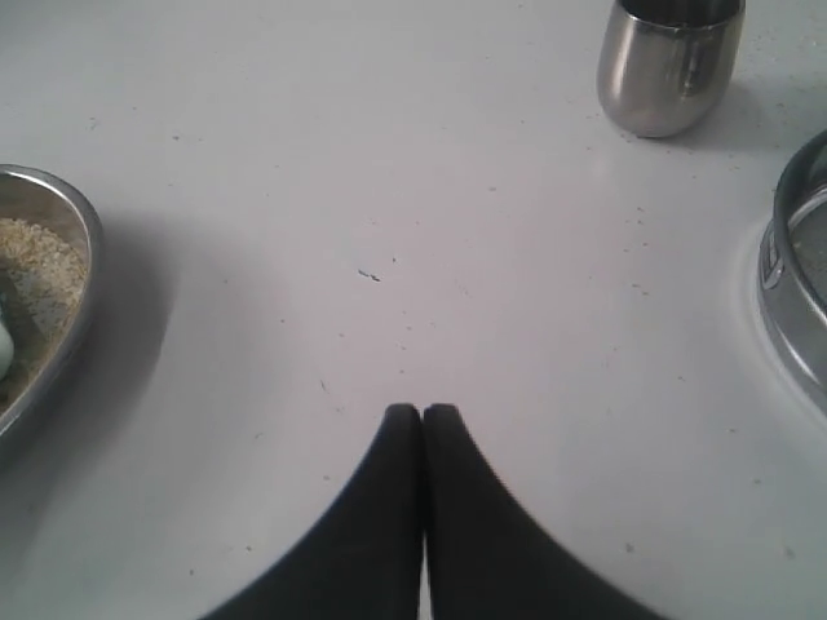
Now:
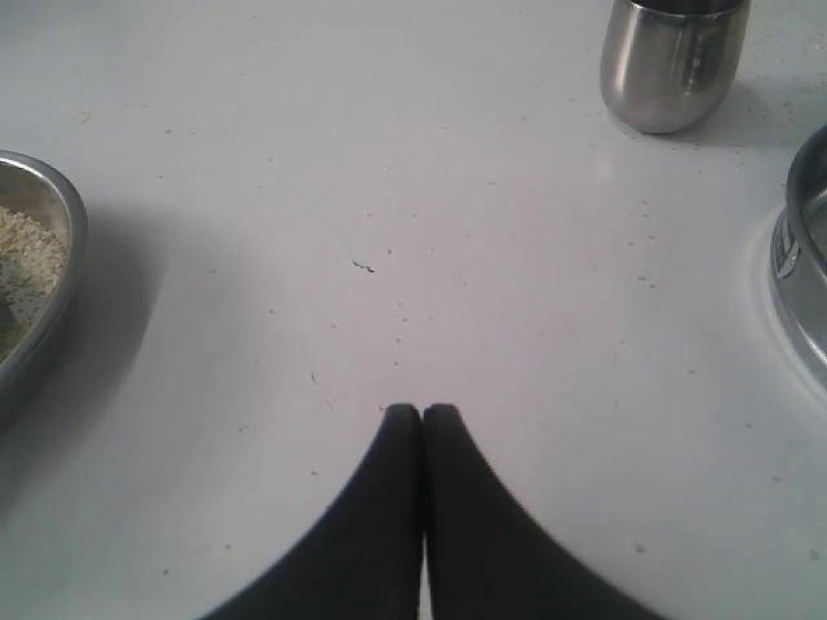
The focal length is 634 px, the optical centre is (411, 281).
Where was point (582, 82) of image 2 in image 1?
[580, 82]
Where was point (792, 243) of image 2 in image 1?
[778, 257]
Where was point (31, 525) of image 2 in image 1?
[64, 529]
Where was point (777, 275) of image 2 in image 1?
[763, 286]
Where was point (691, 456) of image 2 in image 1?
[678, 461]
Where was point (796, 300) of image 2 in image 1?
[781, 311]
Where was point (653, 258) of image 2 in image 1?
[646, 266]
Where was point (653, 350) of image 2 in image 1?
[644, 358]
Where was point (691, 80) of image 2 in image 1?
[687, 84]
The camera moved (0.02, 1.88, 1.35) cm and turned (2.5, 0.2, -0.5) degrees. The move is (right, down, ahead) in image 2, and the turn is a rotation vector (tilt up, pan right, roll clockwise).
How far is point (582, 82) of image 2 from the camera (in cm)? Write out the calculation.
In image 1: (580, 82)
Lens distortion: small
Without the rotation = (580, 82) rotated by (-2.5, -0.2, 0.5) degrees = (577, 114)
Shift in y = 114 - 82 = 32 px
Pixels from centre = 114 - 281 = -167 px
Depth = (focal length * move down - pixels from centre * move ahead) / shift = (634 * 1.88 - (-167) * 1.35) / 32 = (1191.92 - (-225.45)) / 32 = 1417.37 / 32 = 44.3 cm
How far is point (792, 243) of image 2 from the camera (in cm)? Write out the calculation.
In image 1: (778, 257)
Lens distortion: small
Without the rotation = (778, 257) rotated by (-2.5, -0.2, 0.5) degrees = (775, 288)
Shift in y = 288 - 243 = 45 px
Pixels from centre = 288 - 281 = 7 px
Depth = (focal length * move down - pixels from centre * move ahead) / shift = (634 * 1.88 - 7 * 1.35) / 45 = (1191.92 - 9.45) / 45 = 1182.47 / 45 = 26.3 cm
